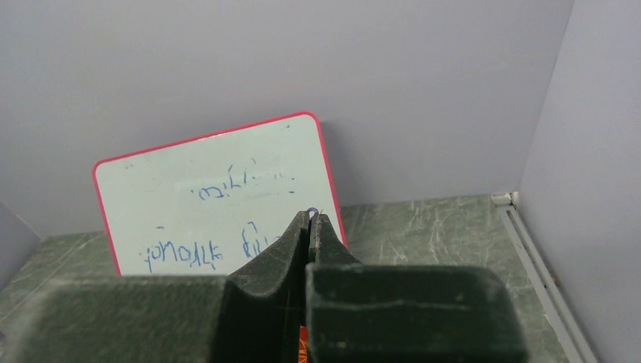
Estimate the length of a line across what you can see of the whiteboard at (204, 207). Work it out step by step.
Real size: about 41.7 cm
Edge pixels: (107, 231), (331, 176)
Size in the image = sqrt((331 - 107)^2 + (231 - 176)^2) = 231 px
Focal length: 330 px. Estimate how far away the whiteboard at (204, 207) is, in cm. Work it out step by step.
Depth = focal length * real size / size in the image = 330 * 41.7 / 231 = 59.6 cm
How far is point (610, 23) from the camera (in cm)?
39.7
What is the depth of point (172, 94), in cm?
58.0
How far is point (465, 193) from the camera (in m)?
0.71
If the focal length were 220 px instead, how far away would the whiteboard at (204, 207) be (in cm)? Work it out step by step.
Depth = focal length * real size / size in the image = 220 * 41.7 / 231 = 39.7 cm
